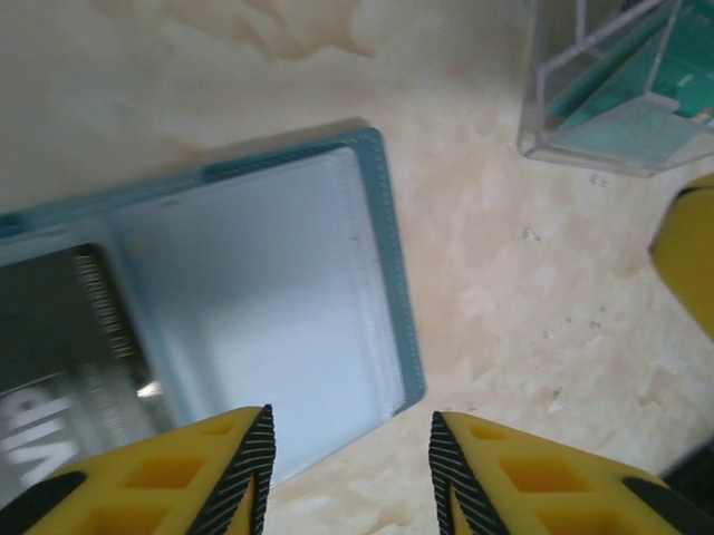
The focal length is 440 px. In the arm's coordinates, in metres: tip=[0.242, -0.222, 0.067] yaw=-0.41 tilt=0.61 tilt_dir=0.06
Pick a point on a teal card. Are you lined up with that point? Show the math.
Teal card: pixel (669, 67)
Going straight down, the gripper lands at: (271, 359)
Error right in the picture ≈ 0.145 m
Error up in the picture ≈ 0.095 m
Picture right, in the arm's axes = (cos(yaw), sin(yaw)) = (cos(-0.41), sin(-0.41)) = (0.917, -0.399)
Picture up, in the arm's axes = (-sin(yaw), cos(yaw)) = (0.399, 0.917)
Move = error right × picture right + error up × picture up = 0.145 × (0.917, -0.399) + 0.095 × (0.399, 0.917) = (0.171, 0.029) m
Target = tip + move = (0.242, -0.222) + (0.171, 0.029) = (0.413, -0.193) m
Length of the move = √(0.171² + 0.029²) = 0.173 m
Lined up (within 0.02 m)? 0.173 ≥ 0.02, so no
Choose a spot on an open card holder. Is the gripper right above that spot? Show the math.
Open card holder: pixel (291, 280)
Going straight down, the gripper lands at: (271, 359)
Error right in the picture ≈ 0.007 m
Error up in the picture ≈ 0.024 m
Picture right, in the arm's axes = (cos(yaw), sin(yaw)) = (cos(-0.41), sin(-0.41)) = (0.917, -0.399)
Picture up, in the arm's axes = (-sin(yaw), cos(yaw)) = (0.399, 0.917)
Move = error right × picture right + error up × picture up = 0.007 × (0.917, -0.399) + 0.024 × (0.399, 0.917) = (0.016, 0.019) m
Target = tip + move = (0.242, -0.222) + (0.016, 0.019) = (0.258, -0.203) m
Length of the move = √(0.016² + 0.019²) = 0.025 m
Lined up (within 0.02 m)? 0.025 ≥ 0.02, so no
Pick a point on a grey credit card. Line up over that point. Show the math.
Grey credit card: pixel (50, 347)
Going straight down, the gripper lands at: (271, 359)
Error right in the picture ≈ -0.054 m
Error up in the picture ≈ 0.015 m
Picture right, in the arm's axes = (cos(yaw), sin(yaw)) = (cos(-0.41), sin(-0.41)) = (0.917, -0.399)
Picture up, in the arm's axes = (-sin(yaw), cos(yaw)) = (0.399, 0.917)
Move = error right × picture right + error up × picture up = -0.054 × (0.917, -0.399) + 0.015 × (0.399, 0.917) = (-0.044, 0.035) m
Target = tip + move = (0.242, -0.222) + (-0.044, 0.035) = (0.198, -0.187) m
Length of the move = √((-0.044)² + 0.035²) = 0.056 m
Already lined up (within 0.02 m)? 0.056 ≥ 0.02, so no
